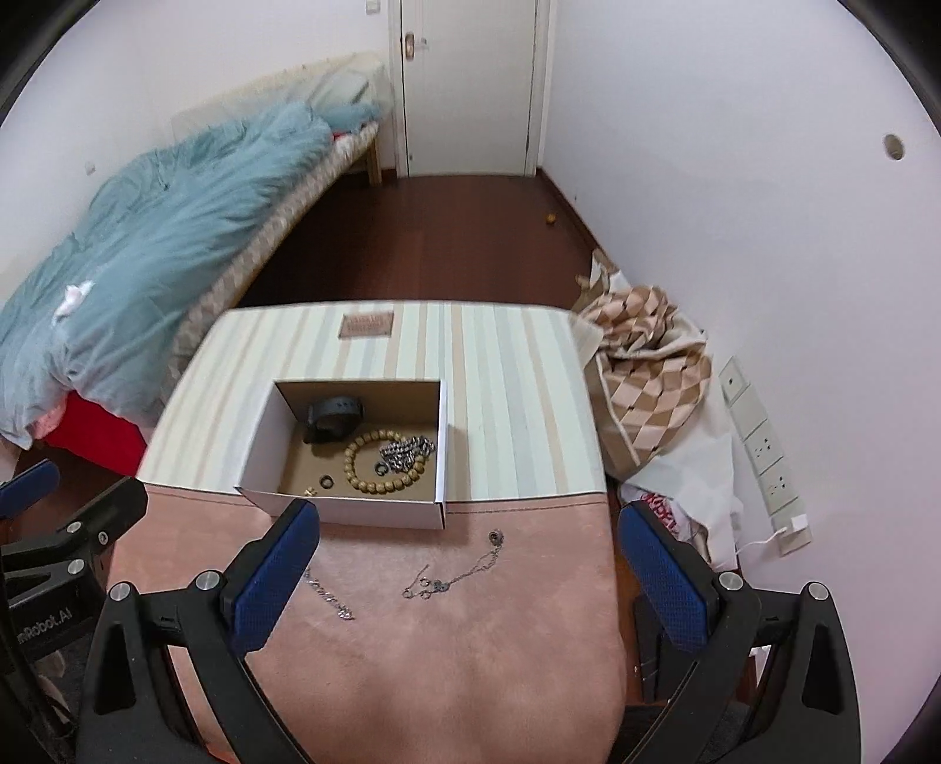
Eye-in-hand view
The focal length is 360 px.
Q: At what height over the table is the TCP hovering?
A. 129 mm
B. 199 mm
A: B. 199 mm
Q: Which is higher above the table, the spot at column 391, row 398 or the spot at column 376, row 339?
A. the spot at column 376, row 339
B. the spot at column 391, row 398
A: B. the spot at column 391, row 398
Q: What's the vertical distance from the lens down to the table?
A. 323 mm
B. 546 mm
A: A. 323 mm
